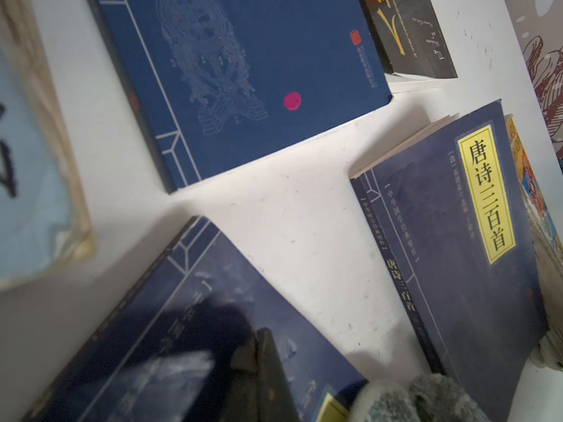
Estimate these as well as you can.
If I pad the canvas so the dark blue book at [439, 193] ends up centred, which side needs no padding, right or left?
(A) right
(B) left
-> B
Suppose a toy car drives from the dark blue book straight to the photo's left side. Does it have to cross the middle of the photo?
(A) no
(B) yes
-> B
